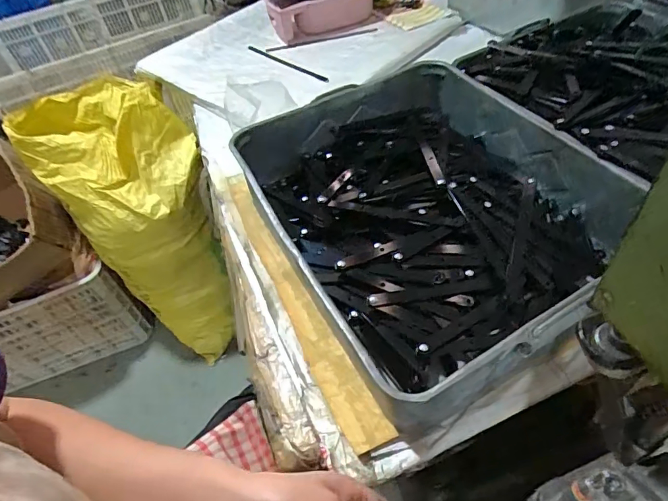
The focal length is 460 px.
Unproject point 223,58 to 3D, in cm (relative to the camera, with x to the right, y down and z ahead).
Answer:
(-29.4, -51.0, 122.2)

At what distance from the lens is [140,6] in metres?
2.355

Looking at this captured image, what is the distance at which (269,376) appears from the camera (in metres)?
0.623

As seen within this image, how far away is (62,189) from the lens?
115.1 cm

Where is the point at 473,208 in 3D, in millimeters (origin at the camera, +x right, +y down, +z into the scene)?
(201, -60, 660)

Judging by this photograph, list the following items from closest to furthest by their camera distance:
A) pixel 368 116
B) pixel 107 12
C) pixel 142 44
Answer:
pixel 368 116 < pixel 142 44 < pixel 107 12

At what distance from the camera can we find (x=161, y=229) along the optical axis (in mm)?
1203

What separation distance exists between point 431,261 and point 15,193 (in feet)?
4.673

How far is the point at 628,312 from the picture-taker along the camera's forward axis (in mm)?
167

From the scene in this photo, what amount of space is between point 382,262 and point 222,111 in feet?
2.144

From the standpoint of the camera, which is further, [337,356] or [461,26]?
[461,26]

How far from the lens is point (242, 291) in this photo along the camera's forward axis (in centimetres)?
73.9

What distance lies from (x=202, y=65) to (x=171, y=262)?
55.7cm

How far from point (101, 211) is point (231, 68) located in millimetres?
497

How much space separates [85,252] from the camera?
133.5cm

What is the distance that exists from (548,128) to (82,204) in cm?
107.2

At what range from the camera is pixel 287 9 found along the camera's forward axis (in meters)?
1.150

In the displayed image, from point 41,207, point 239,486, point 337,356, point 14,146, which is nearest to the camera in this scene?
point 239,486

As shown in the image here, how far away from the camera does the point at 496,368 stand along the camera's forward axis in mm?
493

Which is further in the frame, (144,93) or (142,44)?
(142,44)

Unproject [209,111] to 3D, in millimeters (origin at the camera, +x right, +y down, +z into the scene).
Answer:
(-302, -336, 1116)

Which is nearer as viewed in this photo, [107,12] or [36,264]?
[36,264]

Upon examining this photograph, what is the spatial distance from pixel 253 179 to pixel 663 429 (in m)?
0.535
